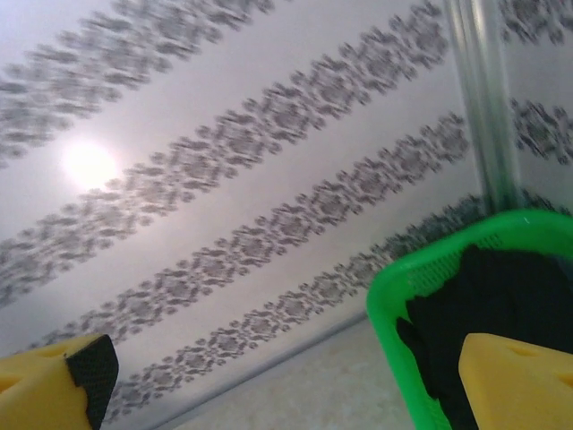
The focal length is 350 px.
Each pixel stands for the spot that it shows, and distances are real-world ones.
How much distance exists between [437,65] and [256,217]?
284 millimetres

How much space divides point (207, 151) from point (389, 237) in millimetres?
286

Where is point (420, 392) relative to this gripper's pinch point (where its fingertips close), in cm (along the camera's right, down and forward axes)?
(13.3, 13.9, 25.6)

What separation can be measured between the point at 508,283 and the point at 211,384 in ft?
1.525

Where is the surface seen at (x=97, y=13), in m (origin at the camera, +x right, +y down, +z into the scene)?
(-0.176, -0.191, 0.324)

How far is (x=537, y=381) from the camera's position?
6.6cm

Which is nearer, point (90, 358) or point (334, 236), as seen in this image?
point (90, 358)

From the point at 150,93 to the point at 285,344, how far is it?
417 millimetres

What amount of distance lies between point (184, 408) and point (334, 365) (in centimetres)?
26.7

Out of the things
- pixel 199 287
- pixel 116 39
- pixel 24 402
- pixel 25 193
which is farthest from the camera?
pixel 199 287

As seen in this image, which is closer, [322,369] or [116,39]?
[116,39]

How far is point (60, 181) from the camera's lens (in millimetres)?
386

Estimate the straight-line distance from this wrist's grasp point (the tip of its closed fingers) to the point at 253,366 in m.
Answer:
0.528

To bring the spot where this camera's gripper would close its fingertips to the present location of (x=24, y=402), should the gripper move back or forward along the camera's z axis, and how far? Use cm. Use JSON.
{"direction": "back", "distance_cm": 3.0}

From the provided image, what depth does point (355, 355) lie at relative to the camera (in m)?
0.513

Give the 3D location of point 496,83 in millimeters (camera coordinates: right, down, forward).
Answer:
(242, -156, 402)

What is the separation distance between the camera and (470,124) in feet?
1.494

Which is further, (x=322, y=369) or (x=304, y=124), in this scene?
(x=322, y=369)

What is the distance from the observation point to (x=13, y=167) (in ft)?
1.211

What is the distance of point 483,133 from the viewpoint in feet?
1.481

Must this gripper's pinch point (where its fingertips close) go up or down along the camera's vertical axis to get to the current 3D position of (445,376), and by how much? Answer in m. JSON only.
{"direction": "down", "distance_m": 0.130}

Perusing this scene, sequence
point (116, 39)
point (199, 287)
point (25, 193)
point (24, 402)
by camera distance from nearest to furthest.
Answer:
1. point (24, 402)
2. point (116, 39)
3. point (25, 193)
4. point (199, 287)

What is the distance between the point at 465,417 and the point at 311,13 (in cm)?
42.8

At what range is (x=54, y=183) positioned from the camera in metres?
0.385

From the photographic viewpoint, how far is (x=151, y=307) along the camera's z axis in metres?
0.488

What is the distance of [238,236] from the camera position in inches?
18.26

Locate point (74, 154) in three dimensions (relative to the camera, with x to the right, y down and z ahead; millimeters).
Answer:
(-228, -69, 376)
